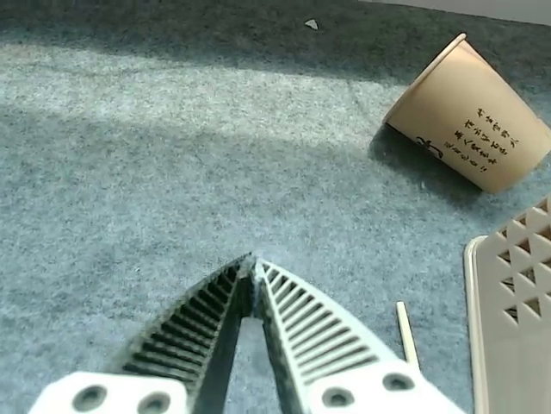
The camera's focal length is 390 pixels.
Q: How far from the camera would you say the spot at x=320, y=378 is in metres? Tell me briefly.
A: I'd estimate 0.079 metres.
Q: Note to self: check how much farther the spot at x=37, y=230 is from the camera than the spot at x=353, y=389. I need it in metres. Tell me briefly.
A: 0.141 metres more distance.
Q: Can you tell if the spot at x=309, y=54 is more than 0.1 metres away from the camera? (yes/no)
A: yes
Q: please estimate depth for the spot at x=534, y=174
I need it in metres. Tell me briefly.
A: Somewhere near 0.283 metres.
Q: What's the camera depth reading for the spot at x=290, y=155 in metres? Tell me briefly.
A: Estimated at 0.262 metres.
Q: Roughly how far is the spot at x=290, y=155 from the spot at x=37, y=230 in the actual scene in metres? Tell me briefly.
A: They're about 0.156 metres apart.
Q: How far away from the viewer does the spot at x=87, y=218 sit in metres? Tell me briefly.
A: Its depth is about 0.221 metres.
